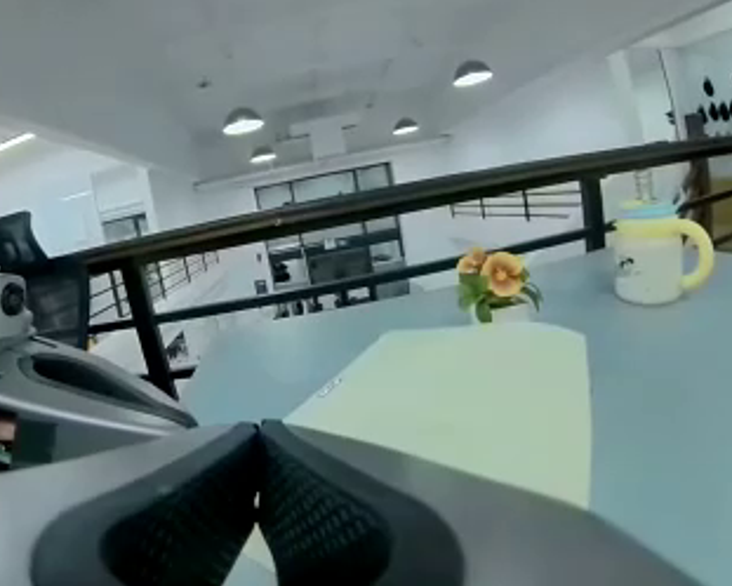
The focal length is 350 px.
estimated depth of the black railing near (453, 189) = 0.9 metres
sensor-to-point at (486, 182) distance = 1.0 metres
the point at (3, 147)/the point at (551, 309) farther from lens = The point at (3, 147)
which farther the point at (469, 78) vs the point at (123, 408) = The point at (469, 78)
